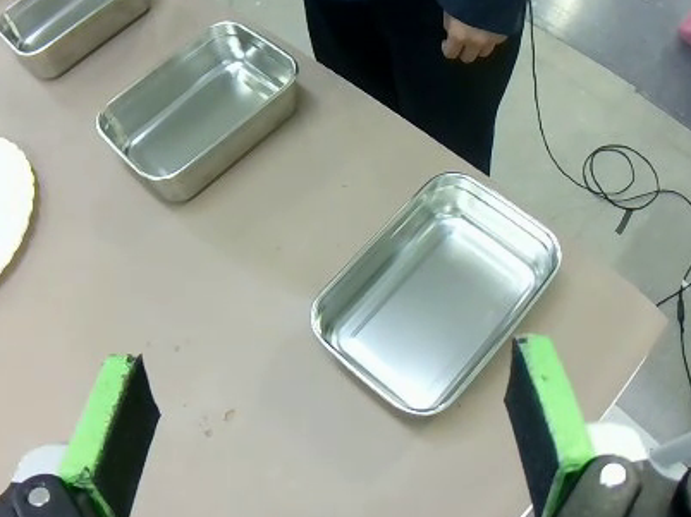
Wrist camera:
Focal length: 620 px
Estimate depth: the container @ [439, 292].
1.7 feet
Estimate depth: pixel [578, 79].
5.7 feet
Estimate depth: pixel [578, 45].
5.9 feet
